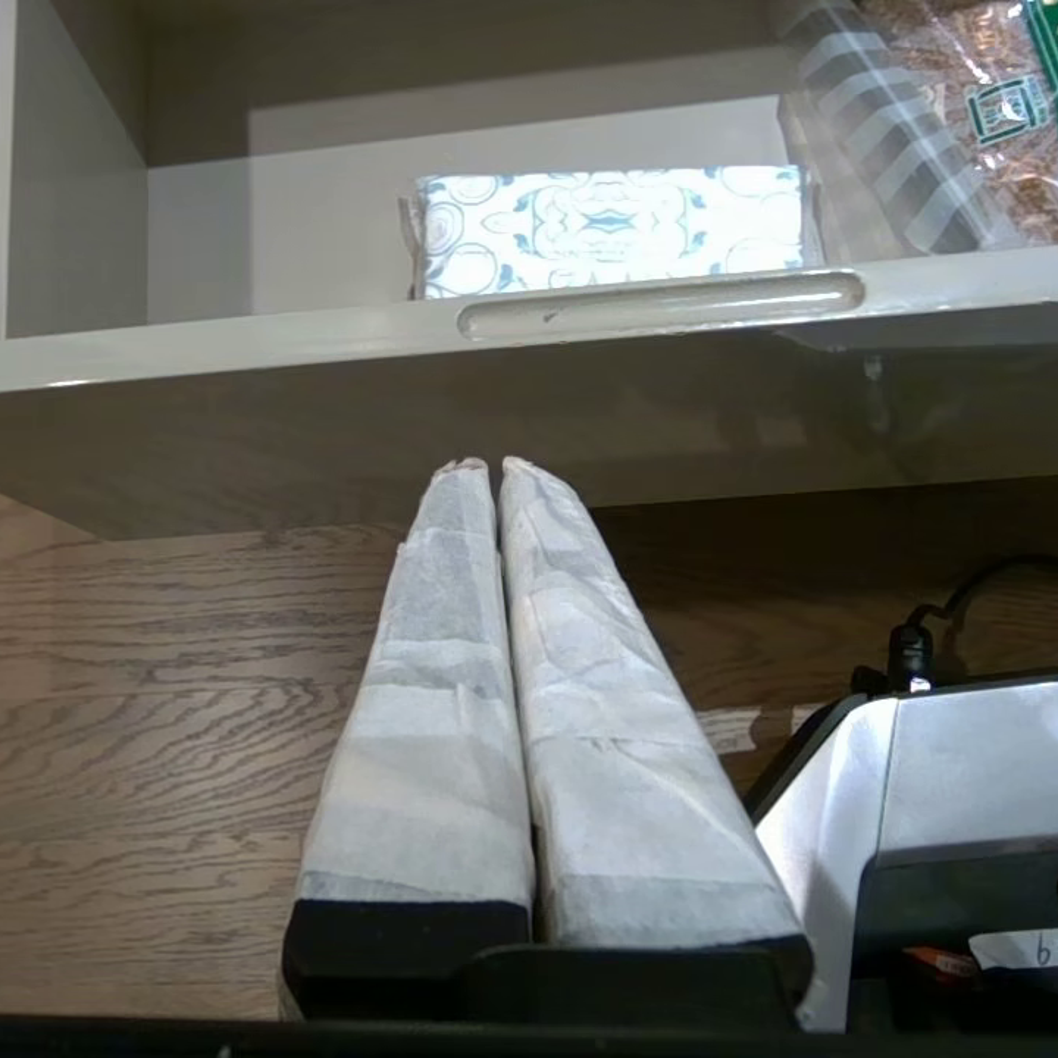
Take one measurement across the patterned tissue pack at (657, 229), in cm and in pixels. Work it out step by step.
True size ≈ 19.4 cm
Opposite edges: (420, 237), (803, 225)
Size in pixels = √((803 − 420)² + (237 − 225)²) = 383 px
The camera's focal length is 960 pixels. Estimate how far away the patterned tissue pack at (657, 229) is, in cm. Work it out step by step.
Distance = focal length × true size ÷ size in pixels = 960 × 19.4 ÷ 383 = 48.6 cm
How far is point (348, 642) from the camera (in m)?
0.891
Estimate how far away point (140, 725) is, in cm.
89.5
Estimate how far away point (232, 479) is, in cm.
42.5
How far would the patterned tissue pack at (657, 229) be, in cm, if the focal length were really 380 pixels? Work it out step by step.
Distance = focal length × true size ÷ size in pixels = 380 × 19.4 ÷ 383 = 19.2 cm
